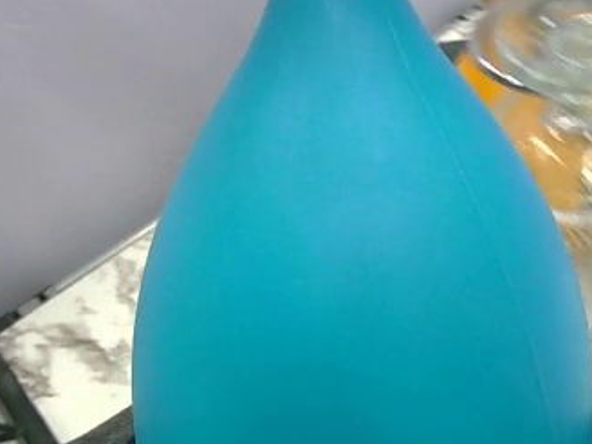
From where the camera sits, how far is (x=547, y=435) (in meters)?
0.08

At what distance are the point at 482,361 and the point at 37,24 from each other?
67.7 cm

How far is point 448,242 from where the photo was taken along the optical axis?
75 millimetres

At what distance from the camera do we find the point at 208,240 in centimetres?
8.2

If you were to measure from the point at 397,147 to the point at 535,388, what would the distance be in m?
0.03

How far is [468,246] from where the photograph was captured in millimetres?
75

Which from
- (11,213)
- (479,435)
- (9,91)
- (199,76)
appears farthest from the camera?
(199,76)

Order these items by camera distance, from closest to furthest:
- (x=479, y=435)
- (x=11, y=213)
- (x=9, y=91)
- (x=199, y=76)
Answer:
(x=479, y=435)
(x=9, y=91)
(x=11, y=213)
(x=199, y=76)

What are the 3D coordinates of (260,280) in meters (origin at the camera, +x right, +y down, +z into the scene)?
(-0.004, 0.006, 0.077)

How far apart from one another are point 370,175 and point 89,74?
690 millimetres

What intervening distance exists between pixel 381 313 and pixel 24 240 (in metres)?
0.73

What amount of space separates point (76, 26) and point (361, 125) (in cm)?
67.4

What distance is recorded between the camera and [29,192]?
0.73 meters

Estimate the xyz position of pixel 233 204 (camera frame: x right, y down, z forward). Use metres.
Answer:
(-0.007, -0.002, 0.080)

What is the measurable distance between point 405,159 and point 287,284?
0.059 feet

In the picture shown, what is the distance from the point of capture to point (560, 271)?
3.30 inches

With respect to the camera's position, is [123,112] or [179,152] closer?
[123,112]

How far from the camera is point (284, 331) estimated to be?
7.6 centimetres

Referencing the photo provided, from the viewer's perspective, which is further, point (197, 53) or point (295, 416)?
point (197, 53)

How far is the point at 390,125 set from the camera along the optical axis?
76 millimetres

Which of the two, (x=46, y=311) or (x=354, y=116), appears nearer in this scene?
(x=354, y=116)

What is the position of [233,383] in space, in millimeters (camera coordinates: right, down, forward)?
(-7, 18, 79)

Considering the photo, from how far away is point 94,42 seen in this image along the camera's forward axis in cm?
71.3
